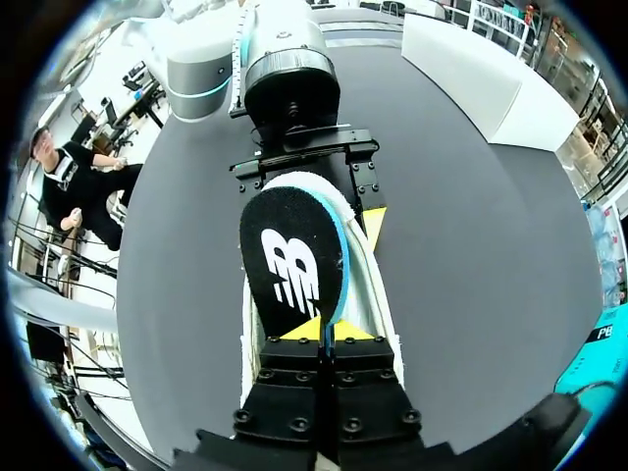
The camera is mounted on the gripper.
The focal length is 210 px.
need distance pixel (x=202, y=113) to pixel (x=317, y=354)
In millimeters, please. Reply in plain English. Somewhere around 341 mm.
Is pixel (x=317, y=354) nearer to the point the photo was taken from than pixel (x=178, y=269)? Yes
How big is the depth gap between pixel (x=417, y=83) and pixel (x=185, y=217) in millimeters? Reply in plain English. Around 61 mm deeper.
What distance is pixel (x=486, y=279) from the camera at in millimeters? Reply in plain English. 172 mm or so.
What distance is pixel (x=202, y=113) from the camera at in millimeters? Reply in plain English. It's about 226 mm away.
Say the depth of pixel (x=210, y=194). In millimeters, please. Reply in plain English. It's about 243 mm away.
